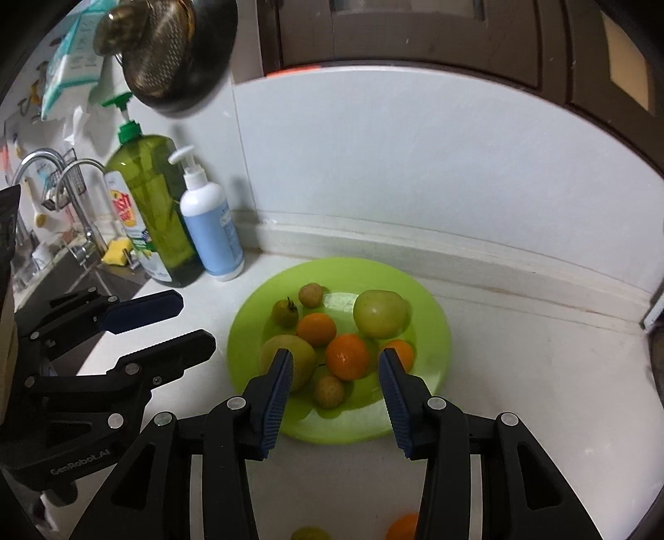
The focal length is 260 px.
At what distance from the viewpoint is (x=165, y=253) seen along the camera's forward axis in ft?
0.935

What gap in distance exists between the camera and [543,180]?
7.50 inches

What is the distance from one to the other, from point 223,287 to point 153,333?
11.8cm

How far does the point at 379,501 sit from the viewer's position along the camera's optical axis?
0.142m

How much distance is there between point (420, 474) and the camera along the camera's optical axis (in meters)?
0.156

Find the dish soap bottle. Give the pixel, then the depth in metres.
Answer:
(153,207), 0.243 metres

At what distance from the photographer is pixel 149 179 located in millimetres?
224

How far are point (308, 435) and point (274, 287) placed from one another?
173mm

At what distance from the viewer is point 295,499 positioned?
147 millimetres

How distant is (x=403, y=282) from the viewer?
0.287 m

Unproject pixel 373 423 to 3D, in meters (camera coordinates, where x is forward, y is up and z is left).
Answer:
(0.179, -0.108, -0.030)

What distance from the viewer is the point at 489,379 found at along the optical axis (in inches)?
8.23

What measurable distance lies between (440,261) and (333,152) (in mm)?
180

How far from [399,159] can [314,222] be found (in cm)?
13.9

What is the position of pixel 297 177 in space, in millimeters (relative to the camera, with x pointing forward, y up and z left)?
(293, 133, 46)

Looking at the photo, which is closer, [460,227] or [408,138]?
[408,138]

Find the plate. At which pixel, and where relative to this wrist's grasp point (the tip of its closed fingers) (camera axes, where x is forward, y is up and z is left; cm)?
[432,361], offset (8.5, -3.1, -8.7)

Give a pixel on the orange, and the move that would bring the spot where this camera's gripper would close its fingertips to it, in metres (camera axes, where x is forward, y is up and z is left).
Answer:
(347, 357), offset (0.072, -0.021, -0.009)

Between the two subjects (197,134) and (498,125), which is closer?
(498,125)

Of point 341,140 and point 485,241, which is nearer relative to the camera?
point 341,140
